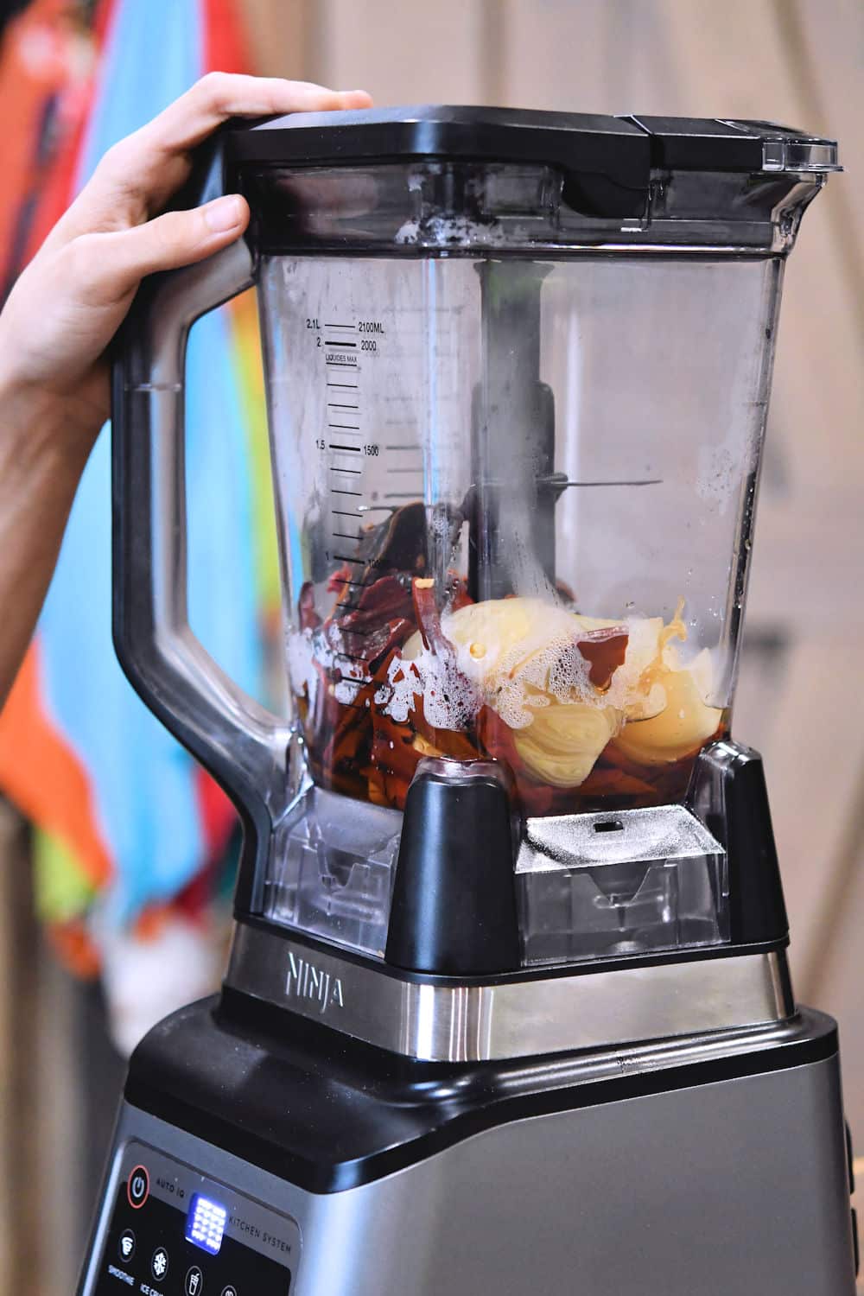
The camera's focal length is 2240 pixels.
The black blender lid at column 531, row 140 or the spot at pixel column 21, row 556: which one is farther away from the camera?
The spot at pixel column 21, row 556 is the more distant one.
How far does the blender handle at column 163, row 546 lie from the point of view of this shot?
715 millimetres or so.
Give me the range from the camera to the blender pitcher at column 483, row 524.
It's about 679 millimetres away.
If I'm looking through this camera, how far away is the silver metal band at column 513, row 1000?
About 654 millimetres.
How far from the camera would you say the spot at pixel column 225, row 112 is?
Close to 692 millimetres.
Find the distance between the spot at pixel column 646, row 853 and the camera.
The camera is 682 millimetres from the spot at pixel column 646, row 853.
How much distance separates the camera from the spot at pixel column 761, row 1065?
Somewhere near 676 millimetres.
